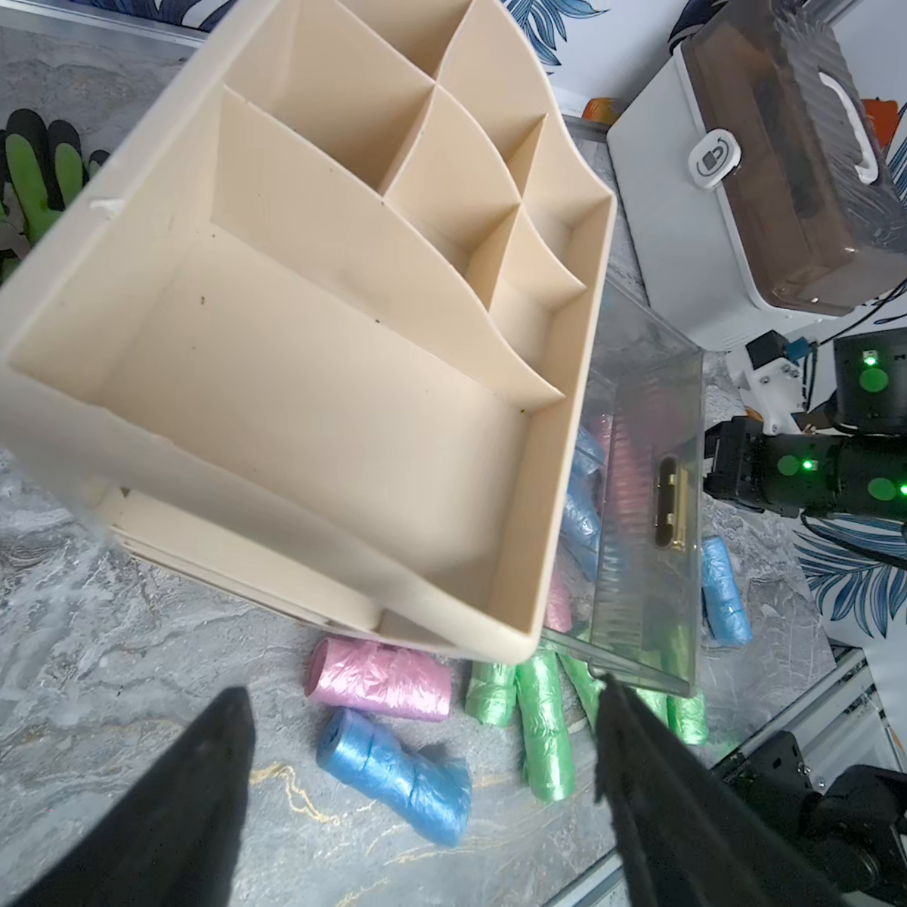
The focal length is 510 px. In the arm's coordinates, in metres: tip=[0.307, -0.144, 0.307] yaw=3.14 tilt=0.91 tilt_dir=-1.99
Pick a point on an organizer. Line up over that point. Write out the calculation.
Organizer: at (277, 357)
Spot straight below the gripper: (228, 649)
Error right in the picture ~ -0.024 m (measured in the arm's xy plane; from this camera angle, the point appears right of the landing spot)
Error up in the picture ~ 0.094 m
Picture right, in the arm's axes = (cos(yaw), sin(yaw)) = (cos(3.14), sin(3.14)) = (-1.000, 0.002)
Picture up, in the arm's axes = (-sin(yaw), cos(yaw)) = (-0.002, -1.000)
Move = error right * picture right + error up * picture up = -0.024 * (-1.000, 0.002) + 0.094 * (-0.002, -1.000) = (0.024, -0.094) m
New position = tip + move = (0.307, -0.144) + (0.024, -0.094) = (0.331, -0.238) m
Length of the move = sqrt(0.024**2 + (-0.094)**2) = 0.097 m
Already lined up (within 0.02 m)? 0.097 >= 0.02, so no
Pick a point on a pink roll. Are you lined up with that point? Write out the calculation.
Pink roll: at (362, 675)
Spot straight below the gripper: (228, 649)
Error right in the picture ~ 0.087 m
Error up in the picture ~ -0.018 m
Picture right, in the arm's axes = (cos(yaw), sin(yaw)) = (cos(3.14), sin(3.14)) = (-1.000, 0.002)
Picture up, in the arm's axes = (-sin(yaw), cos(yaw)) = (-0.002, -1.000)
Move = error right * picture right + error up * picture up = 0.087 * (-1.000, 0.002) + (-0.018) * (-0.002, -1.000) = (-0.087, 0.018) m
New position = tip + move = (0.307, -0.144) + (-0.087, 0.018) = (0.220, -0.126) m
Length of the move = sqrt((-0.087)**2 + 0.018**2) = 0.089 m
Lined up (within 0.02 m)? 0.089 >= 0.02, so no
